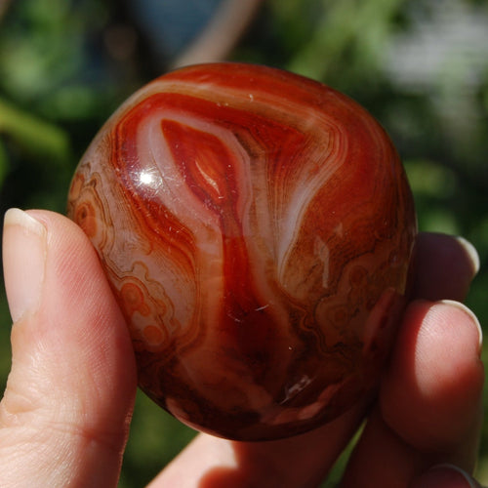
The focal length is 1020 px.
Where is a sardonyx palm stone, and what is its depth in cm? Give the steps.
Pixel: (250, 245)
Opposite edges: (194, 66), (305, 429)
Span in pixels = √((305 - 194)² + (429 - 66)²) = 380 px
Physical span ≈ 5.6 cm
Depth = focal length · physical span / span in pixels = 1020 · 5.6 / 380 = 15.0 cm
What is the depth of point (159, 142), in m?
0.15
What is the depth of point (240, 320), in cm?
14.8
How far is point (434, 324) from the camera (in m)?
0.17
